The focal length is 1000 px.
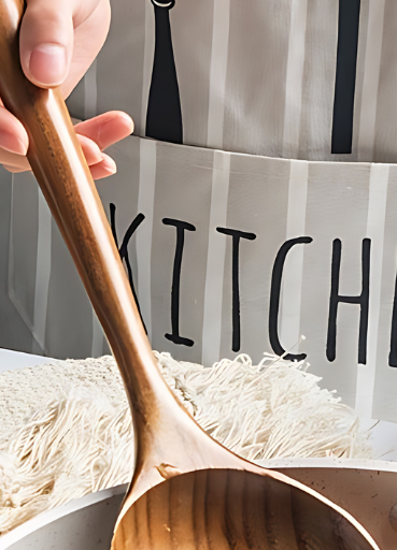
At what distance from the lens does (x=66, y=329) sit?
96 cm

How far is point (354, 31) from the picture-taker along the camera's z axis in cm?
81

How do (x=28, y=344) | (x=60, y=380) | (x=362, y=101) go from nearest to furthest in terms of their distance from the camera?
(x=60, y=380)
(x=362, y=101)
(x=28, y=344)

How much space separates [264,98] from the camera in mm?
831

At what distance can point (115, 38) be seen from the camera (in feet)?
2.80

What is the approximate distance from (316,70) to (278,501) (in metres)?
0.46

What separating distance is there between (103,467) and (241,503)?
110mm

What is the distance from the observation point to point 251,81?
0.83 m

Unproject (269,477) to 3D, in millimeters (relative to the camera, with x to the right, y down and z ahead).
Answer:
(32, 92, 453)

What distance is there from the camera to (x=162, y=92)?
85 centimetres

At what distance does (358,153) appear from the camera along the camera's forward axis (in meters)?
0.84

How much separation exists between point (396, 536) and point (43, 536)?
17 centimetres

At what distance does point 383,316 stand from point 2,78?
18.3 inches

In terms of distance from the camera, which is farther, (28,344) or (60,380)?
(28,344)

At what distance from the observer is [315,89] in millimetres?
822

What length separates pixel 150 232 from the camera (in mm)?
878

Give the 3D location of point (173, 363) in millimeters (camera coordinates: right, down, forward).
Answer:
(-16, 57, 644)

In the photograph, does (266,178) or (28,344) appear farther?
(28,344)

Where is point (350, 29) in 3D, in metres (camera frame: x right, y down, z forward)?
(0.12, -0.20, 0.81)

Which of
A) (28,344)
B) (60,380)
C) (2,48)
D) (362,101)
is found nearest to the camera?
(2,48)

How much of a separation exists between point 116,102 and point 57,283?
0.62 ft

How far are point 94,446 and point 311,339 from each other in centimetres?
36

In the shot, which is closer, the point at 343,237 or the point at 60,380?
the point at 60,380
